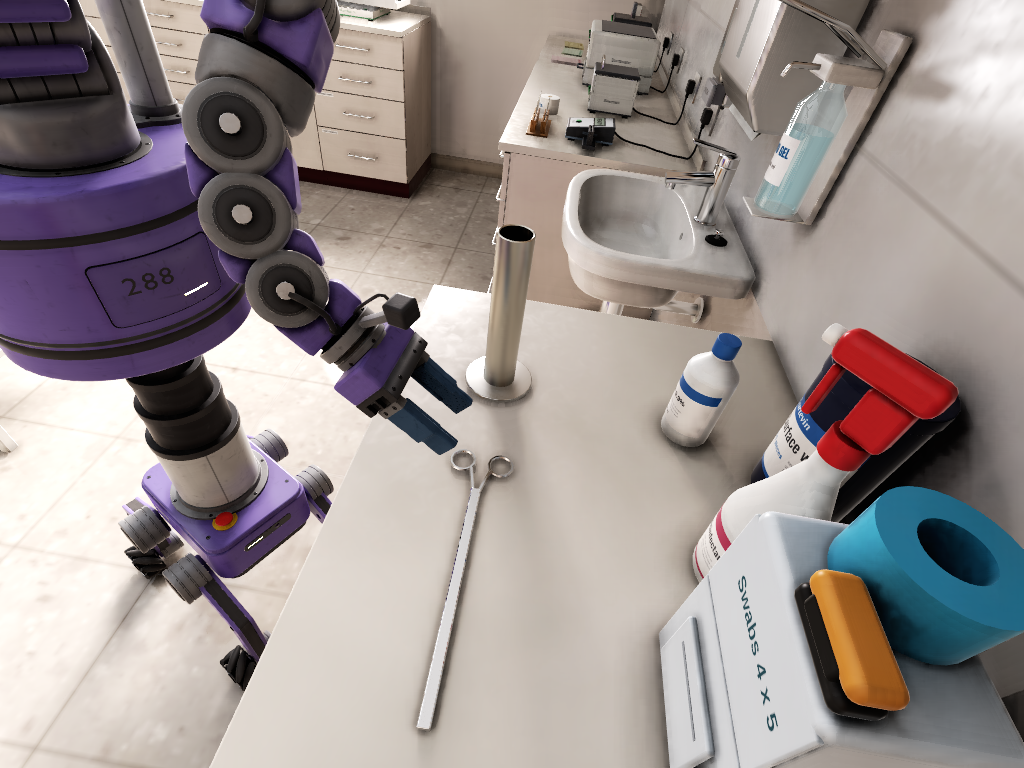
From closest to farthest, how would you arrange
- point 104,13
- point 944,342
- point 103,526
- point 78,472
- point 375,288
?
point 944,342 < point 104,13 < point 103,526 < point 78,472 < point 375,288

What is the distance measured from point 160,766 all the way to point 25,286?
1.07 meters

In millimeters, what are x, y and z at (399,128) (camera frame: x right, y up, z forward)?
(-649, 1475, 2886)

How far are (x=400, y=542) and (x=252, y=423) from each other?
4.769 ft

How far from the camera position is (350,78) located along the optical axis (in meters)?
2.74

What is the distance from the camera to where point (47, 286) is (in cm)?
58.7

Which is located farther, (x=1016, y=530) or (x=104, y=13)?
(x=104, y=13)

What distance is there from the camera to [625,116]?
1830 mm

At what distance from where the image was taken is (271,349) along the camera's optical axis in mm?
2045

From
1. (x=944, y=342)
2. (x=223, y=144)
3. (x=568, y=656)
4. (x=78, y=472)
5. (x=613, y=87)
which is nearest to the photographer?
(x=223, y=144)

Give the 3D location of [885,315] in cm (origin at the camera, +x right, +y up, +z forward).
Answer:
(46.4, 8.5, 62.2)

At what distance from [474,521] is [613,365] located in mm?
362

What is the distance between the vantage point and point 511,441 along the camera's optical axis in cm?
66.3

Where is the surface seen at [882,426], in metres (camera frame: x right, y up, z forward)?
(0.270, -0.031, 0.365)

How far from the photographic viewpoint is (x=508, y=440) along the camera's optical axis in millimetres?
663

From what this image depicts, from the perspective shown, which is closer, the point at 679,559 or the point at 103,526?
the point at 679,559

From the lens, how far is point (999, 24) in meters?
0.53

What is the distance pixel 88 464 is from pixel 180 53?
245.5 cm

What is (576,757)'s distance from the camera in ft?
1.38

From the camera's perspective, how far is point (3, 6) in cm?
47.1

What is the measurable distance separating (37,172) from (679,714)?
0.85 meters

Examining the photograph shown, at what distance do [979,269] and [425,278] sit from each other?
228.4 centimetres

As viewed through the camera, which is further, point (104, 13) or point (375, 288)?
point (375, 288)
